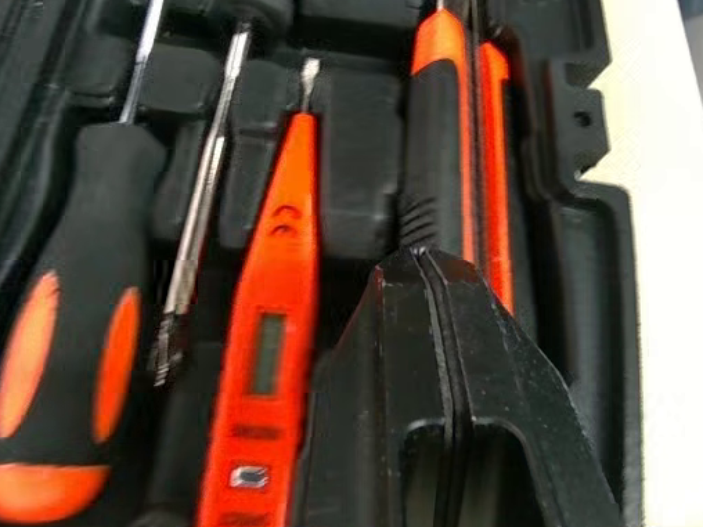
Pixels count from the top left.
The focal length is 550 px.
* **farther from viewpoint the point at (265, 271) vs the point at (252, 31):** The point at (252, 31).
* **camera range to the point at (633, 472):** 102 mm.
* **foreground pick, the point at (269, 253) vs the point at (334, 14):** The point at (269, 253).
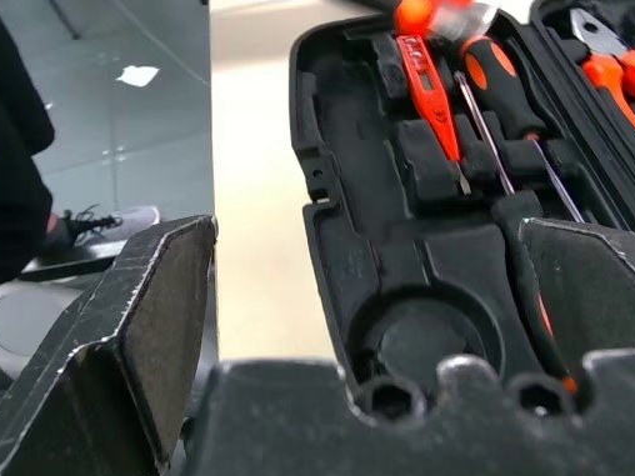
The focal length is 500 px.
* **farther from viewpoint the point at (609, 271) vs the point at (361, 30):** The point at (361, 30).
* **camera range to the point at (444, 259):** 207 mm.
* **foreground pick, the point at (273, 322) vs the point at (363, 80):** The point at (273, 322).
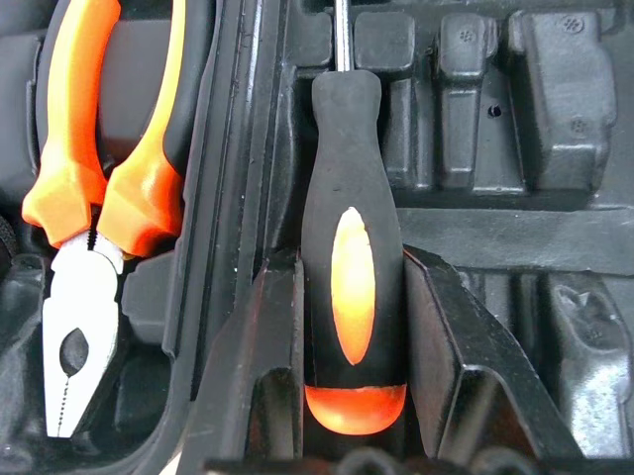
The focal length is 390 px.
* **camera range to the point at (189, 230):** 95 mm.
